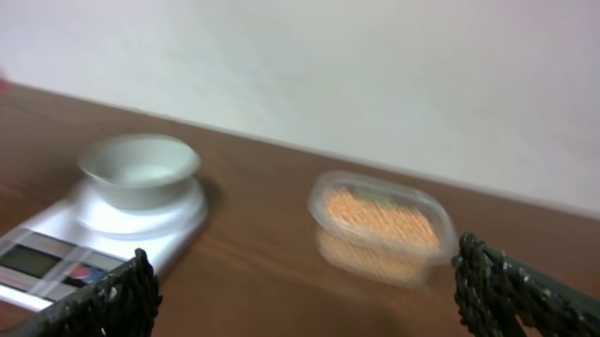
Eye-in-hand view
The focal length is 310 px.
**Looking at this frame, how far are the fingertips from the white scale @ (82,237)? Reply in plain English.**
My estimate: 0.323 m.

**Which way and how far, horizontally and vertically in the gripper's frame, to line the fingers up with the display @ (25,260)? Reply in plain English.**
It's 0.262 m left and 0.132 m down in the gripper's frame.

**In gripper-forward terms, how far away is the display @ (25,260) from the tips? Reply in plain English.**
0.153 m in the pointing direction.

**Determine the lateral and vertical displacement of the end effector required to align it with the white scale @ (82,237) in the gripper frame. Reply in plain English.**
You'd move 0.229 m left and 0.129 m down.

